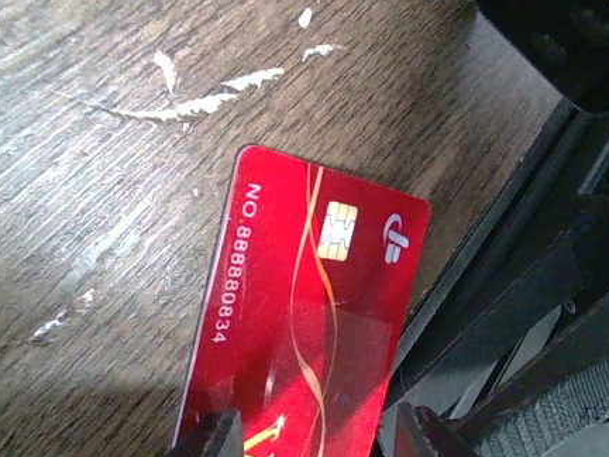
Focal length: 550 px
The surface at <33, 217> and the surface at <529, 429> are 0.082m apart.
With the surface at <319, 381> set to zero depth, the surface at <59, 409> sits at -0.037m.
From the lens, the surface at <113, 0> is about 0.070m away.
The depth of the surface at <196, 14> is 0.078m.
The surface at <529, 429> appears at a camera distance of 0.090m.
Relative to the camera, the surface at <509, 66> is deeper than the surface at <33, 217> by 0.083m.
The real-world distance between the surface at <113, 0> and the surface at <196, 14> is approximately 0.012m.
